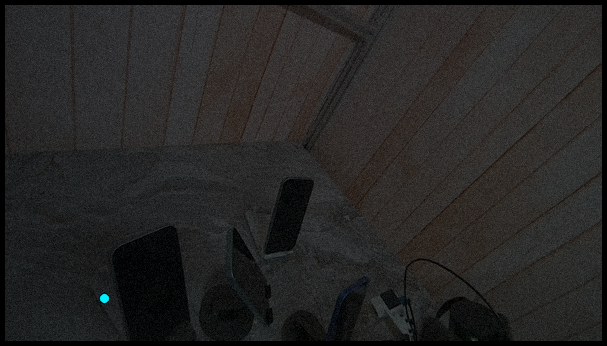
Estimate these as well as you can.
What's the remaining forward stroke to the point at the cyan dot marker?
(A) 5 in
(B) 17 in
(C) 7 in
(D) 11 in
C
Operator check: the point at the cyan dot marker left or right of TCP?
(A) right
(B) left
B
